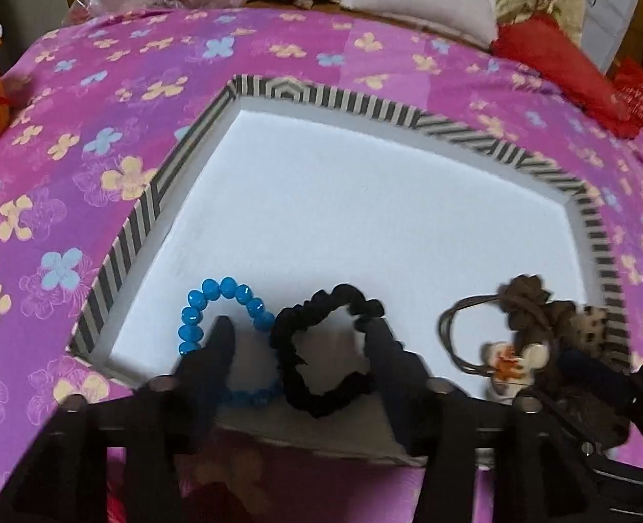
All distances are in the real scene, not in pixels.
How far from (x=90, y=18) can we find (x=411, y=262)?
0.758m

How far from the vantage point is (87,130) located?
22.0 centimetres

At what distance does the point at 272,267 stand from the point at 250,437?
9.2 centimetres

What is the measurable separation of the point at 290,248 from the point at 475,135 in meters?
0.172

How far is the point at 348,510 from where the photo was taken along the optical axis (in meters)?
0.117

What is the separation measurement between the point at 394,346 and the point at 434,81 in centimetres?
31.6

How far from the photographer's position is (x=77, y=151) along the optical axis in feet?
0.677

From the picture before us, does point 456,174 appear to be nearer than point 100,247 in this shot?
No

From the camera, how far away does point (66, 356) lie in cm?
13.0

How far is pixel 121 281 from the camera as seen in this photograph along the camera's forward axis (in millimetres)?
138

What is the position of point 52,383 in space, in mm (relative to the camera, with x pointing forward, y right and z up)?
(121, -151, -72)

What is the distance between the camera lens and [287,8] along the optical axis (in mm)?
523

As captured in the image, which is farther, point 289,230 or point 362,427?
point 289,230

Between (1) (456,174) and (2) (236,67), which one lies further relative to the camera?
(2) (236,67)

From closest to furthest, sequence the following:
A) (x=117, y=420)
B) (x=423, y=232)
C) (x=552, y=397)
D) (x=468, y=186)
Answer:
(x=117, y=420) → (x=552, y=397) → (x=423, y=232) → (x=468, y=186)

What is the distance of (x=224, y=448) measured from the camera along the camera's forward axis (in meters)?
0.126

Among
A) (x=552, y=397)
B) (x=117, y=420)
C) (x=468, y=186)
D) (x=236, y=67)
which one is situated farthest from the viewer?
(x=236, y=67)

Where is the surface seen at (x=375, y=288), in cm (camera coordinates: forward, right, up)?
(17.6, 3.1, -1.5)

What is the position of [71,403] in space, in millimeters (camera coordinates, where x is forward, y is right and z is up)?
(59, -67, -40)

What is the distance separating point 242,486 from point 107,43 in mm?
582

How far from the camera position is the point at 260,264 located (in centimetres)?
17.4

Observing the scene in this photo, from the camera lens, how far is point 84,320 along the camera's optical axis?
111 millimetres

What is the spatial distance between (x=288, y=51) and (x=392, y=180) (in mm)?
238
